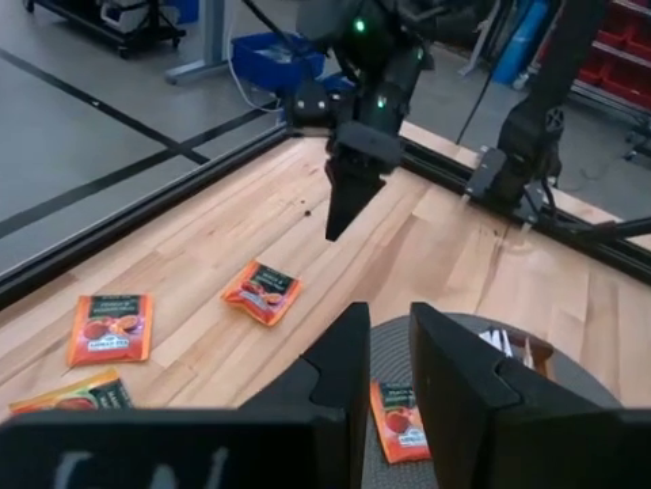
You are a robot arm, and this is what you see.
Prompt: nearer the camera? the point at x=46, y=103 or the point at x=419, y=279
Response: The point at x=419, y=279

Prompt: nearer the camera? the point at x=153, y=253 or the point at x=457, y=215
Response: The point at x=153, y=253

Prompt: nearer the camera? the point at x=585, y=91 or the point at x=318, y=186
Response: The point at x=318, y=186

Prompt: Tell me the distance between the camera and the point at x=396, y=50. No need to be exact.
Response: 40 cm

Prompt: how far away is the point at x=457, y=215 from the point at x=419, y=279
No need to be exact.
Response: 18 cm

